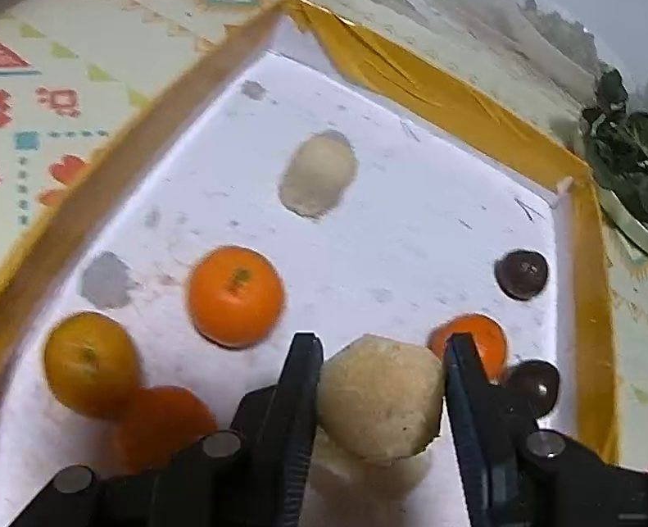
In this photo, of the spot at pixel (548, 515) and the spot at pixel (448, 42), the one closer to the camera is the spot at pixel (548, 515).
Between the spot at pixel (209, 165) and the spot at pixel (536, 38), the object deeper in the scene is the spot at pixel (536, 38).
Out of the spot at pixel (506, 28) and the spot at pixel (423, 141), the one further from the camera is the spot at pixel (506, 28).
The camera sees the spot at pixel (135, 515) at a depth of 7.1 centimetres.
